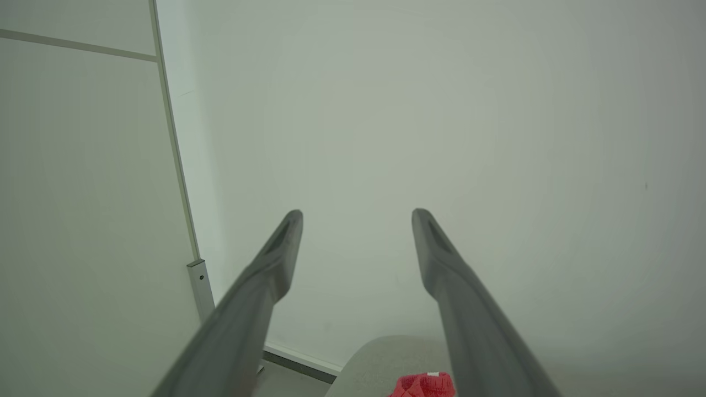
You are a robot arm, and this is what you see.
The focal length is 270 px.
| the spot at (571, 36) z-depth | 0.401 meters |
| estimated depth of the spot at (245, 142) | 0.695 meters |
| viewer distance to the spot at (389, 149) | 0.552 meters |
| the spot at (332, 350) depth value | 0.703 meters |
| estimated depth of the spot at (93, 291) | 0.567 meters |
